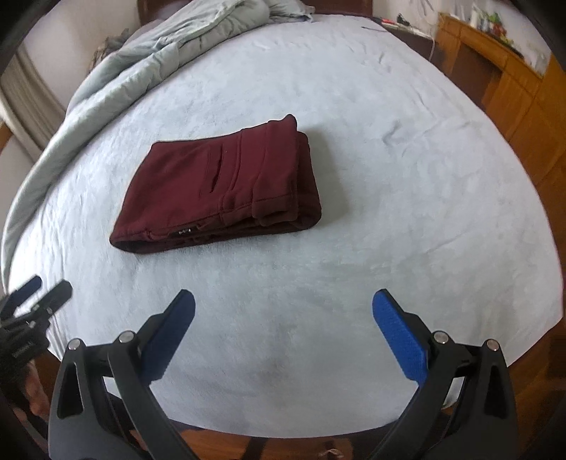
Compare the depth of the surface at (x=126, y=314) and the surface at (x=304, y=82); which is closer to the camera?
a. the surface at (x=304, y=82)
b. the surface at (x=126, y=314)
b
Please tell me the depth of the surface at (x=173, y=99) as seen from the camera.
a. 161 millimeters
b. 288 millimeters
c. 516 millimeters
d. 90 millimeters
c
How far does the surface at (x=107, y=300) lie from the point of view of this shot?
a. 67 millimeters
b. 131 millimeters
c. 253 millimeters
c
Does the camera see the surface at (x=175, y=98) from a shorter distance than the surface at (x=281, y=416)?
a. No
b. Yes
a
